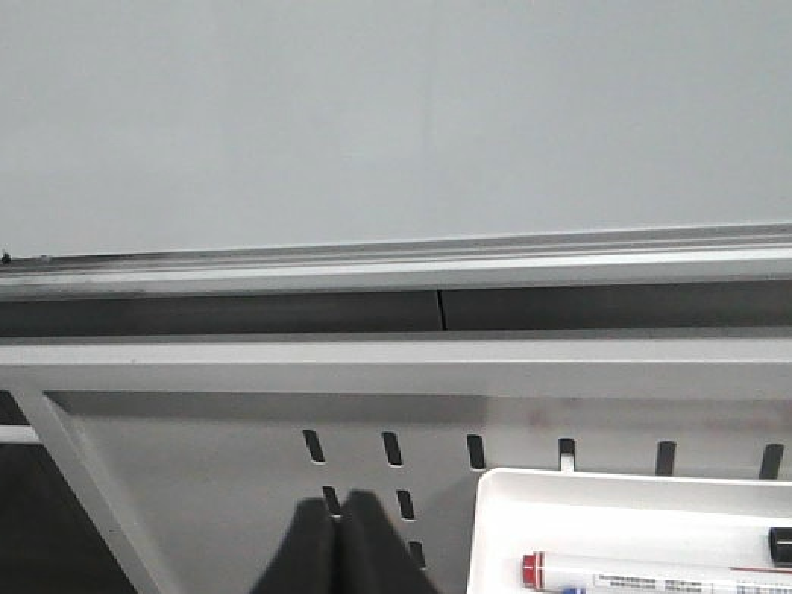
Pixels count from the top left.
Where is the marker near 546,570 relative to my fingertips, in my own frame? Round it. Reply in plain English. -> To get to the marker near 546,570: 0.09 m to the right, 0.13 m down and 0.17 m forward.
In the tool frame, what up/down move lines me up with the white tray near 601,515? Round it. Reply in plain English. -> The gripper's vertical error to the white tray near 601,515, expressed in its own frame, is 0.12 m down.
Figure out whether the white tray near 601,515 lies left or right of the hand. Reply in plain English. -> Pretty sure it's right.
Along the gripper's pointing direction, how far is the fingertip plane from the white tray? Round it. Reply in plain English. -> Around 0.19 m forward.
